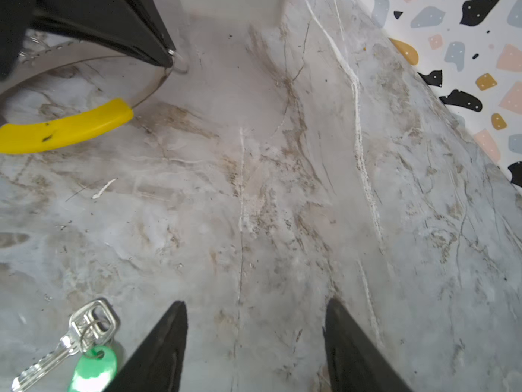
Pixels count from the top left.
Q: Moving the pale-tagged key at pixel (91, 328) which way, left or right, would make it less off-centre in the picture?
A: right
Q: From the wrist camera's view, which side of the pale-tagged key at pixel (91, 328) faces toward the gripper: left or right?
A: right
